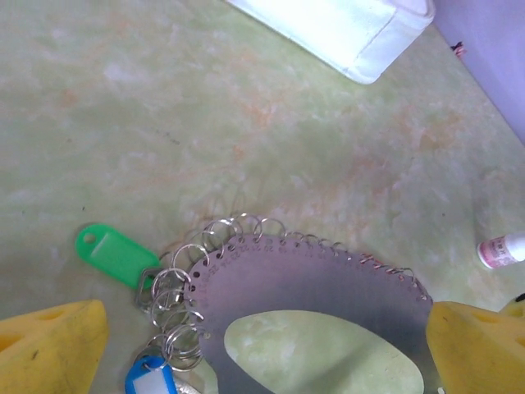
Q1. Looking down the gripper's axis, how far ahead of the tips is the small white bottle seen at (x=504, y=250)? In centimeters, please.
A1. 19.1

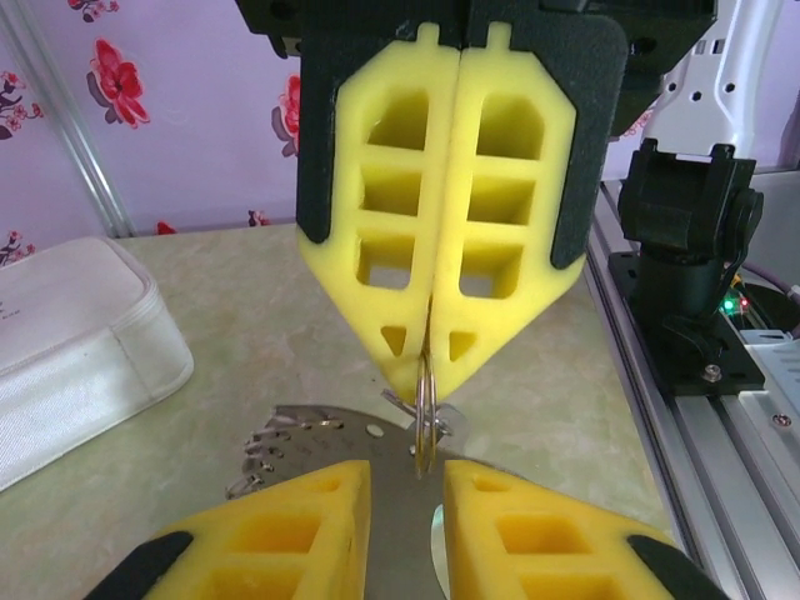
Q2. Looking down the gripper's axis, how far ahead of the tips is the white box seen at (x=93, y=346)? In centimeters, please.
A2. 24.3

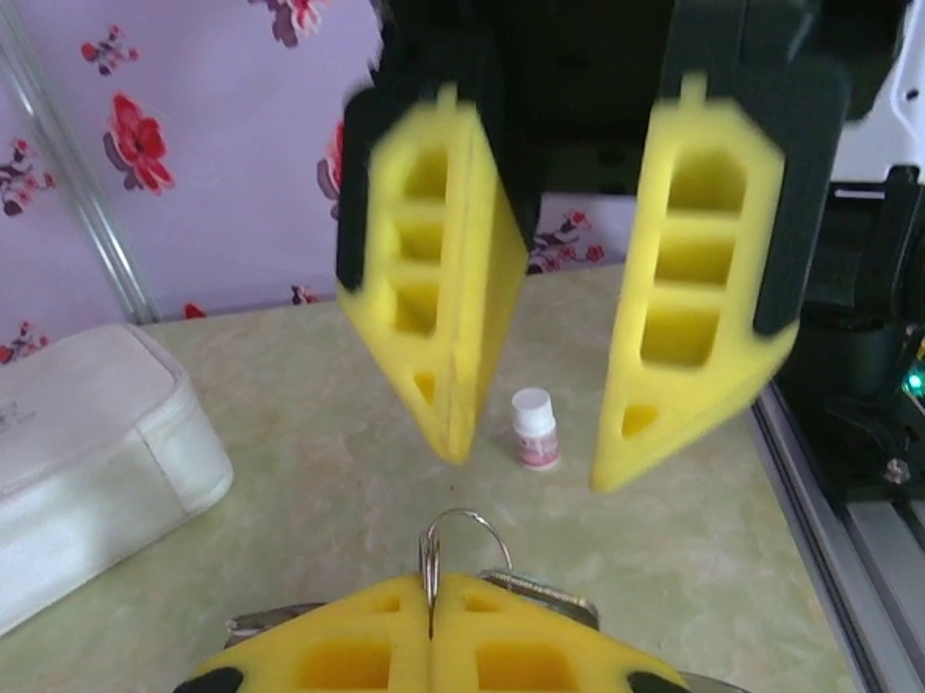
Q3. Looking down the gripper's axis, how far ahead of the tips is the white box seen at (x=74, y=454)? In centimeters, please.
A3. 24.9

